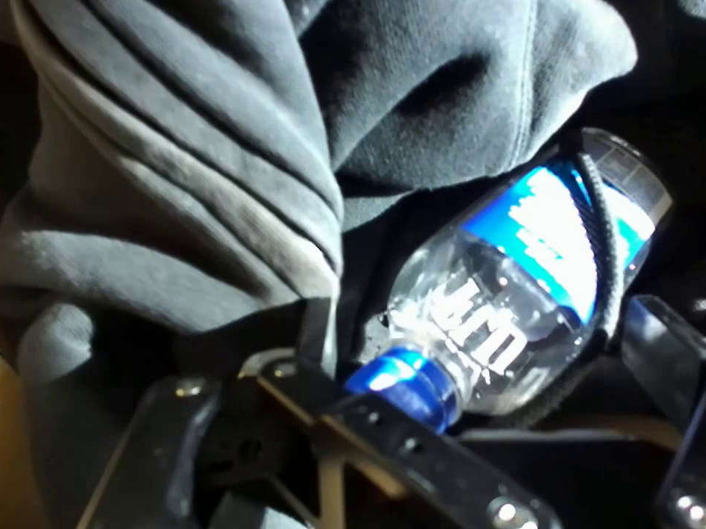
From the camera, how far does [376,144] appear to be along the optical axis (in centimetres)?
16.9

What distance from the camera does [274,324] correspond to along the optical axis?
148 millimetres

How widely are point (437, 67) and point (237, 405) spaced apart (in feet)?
0.339

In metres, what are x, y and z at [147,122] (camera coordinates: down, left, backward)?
(-0.032, 0.047, -0.126)

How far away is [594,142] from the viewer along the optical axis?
0.210m

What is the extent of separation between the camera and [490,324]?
180mm

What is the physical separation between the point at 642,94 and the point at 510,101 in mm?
75

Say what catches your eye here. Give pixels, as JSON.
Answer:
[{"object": "cord", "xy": [598, 228]}, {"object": "blue cap", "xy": [398, 386]}]

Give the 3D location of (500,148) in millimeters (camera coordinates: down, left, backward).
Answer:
(-40, -50, -182)

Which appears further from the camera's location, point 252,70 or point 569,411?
point 569,411

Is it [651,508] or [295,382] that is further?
[295,382]

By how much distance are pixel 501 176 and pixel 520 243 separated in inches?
1.29

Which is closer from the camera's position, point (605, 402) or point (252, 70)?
point (252, 70)

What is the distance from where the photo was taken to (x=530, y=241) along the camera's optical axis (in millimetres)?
184

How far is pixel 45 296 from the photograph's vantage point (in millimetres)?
151

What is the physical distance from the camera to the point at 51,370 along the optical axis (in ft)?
0.484

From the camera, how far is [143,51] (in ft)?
0.392

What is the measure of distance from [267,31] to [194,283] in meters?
0.064
